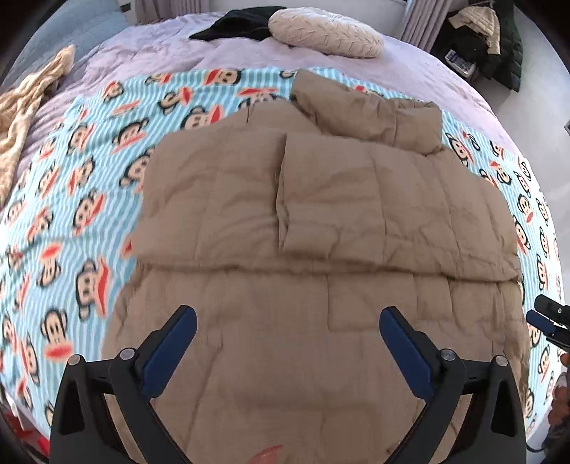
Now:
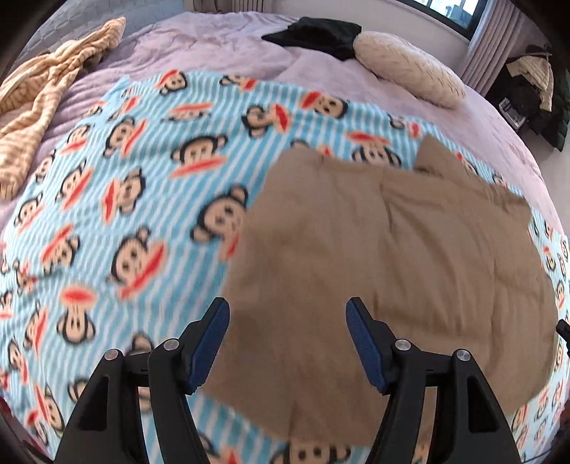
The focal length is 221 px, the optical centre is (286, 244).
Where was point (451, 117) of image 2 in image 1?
[365, 63]
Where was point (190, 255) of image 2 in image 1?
[117, 195]
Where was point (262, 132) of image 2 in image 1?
[171, 109]
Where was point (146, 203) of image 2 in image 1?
[95, 175]
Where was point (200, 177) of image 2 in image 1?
[128, 148]
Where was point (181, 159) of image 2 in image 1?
[118, 141]
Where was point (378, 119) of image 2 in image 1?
[268, 75]
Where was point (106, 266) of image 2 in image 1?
[70, 221]
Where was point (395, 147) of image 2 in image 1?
[282, 92]
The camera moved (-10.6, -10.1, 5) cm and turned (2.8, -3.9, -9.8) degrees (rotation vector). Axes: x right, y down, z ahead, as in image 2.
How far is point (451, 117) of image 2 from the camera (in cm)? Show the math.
Same point in image 1: (365, 63)
Lens distortion: too large to triangulate
Estimated depth ~ 38.5 cm
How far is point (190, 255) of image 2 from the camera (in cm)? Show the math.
Same point in image 1: (117, 195)
Lens distortion: too large to triangulate
Estimated depth ~ 19.6 cm
